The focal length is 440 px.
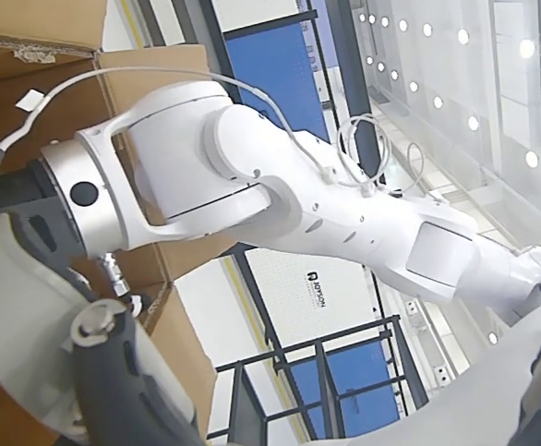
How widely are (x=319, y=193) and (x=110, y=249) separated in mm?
153

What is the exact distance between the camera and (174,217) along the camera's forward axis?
12.01 inches

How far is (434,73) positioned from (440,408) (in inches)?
330.11

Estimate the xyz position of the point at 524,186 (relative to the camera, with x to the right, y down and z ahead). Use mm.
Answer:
(4012, -554, 6416)

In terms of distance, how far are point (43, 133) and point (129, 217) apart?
0.210 m

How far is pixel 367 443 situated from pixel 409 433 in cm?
6.0

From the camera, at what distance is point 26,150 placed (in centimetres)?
43.3

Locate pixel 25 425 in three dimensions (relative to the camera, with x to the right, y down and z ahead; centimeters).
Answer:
(-15.8, 13.1, 31.8)

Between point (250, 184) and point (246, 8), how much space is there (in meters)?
2.840

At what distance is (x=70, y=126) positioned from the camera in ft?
1.402

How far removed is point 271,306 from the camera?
380.4cm

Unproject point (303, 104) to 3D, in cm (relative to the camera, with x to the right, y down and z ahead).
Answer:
(22.4, -83.1, 308.9)

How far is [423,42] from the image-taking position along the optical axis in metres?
7.775

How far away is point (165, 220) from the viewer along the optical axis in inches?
12.11

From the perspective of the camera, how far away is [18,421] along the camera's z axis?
32.3cm

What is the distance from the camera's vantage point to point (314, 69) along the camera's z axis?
3010 millimetres

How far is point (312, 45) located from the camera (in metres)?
2.952

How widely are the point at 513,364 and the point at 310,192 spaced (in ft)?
1.096
